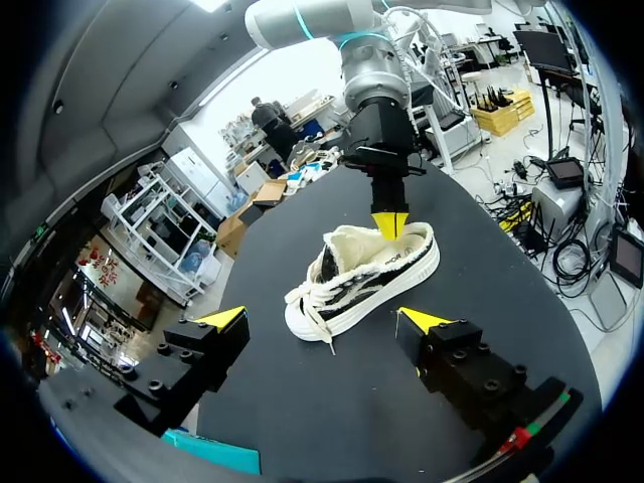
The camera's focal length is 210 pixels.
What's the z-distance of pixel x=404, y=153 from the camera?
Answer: Maybe 254 millimetres.
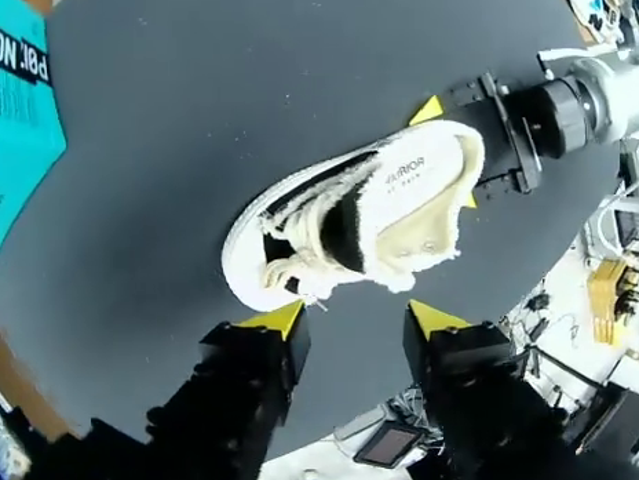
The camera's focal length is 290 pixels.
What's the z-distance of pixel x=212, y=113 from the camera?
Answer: Maybe 241 millimetres.
